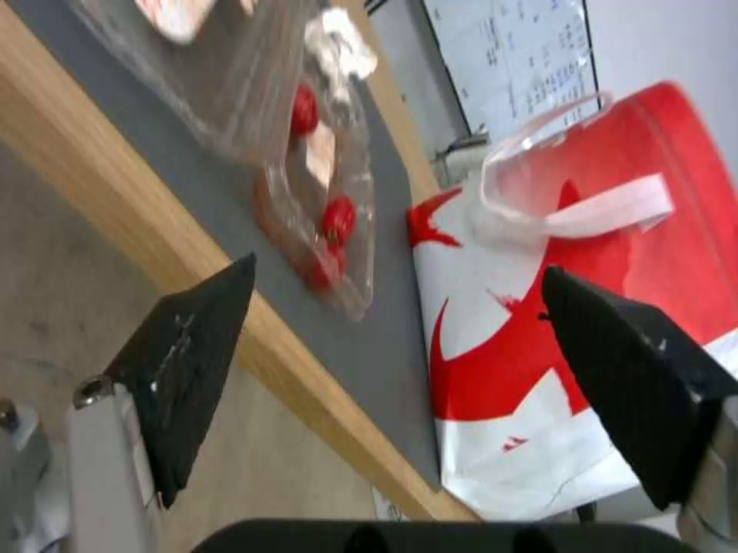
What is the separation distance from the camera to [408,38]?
288.5 cm

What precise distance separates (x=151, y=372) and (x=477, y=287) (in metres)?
0.34

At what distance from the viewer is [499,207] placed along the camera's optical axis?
1.156 ft

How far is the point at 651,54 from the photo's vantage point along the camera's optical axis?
101.26 inches

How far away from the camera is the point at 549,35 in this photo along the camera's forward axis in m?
2.63

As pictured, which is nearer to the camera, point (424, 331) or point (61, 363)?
point (424, 331)

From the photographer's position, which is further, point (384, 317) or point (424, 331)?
point (424, 331)

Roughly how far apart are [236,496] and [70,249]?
2.202 feet

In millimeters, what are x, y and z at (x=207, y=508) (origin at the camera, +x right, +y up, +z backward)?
(-439, -477, -1013)

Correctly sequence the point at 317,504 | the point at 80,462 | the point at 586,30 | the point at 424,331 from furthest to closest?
the point at 586,30 > the point at 317,504 > the point at 424,331 > the point at 80,462

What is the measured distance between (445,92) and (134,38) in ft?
10.55

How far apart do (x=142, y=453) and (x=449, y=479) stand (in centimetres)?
31.8

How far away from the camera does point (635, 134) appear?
1.008 feet

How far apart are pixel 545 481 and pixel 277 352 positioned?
29.3 centimetres

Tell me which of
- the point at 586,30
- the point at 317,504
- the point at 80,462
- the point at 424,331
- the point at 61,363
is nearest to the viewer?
the point at 80,462

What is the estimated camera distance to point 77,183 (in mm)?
147

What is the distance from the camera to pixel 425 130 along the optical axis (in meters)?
3.30

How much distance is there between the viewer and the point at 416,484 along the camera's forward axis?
30.5 cm

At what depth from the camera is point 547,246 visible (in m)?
0.34

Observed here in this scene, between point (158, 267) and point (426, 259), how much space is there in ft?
1.06

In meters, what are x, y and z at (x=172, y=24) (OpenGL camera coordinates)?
(-0.099, 0.096, -0.188)

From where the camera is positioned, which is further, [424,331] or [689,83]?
[689,83]

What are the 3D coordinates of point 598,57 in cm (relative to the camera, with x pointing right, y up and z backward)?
(161.9, 116.1, -259.8)
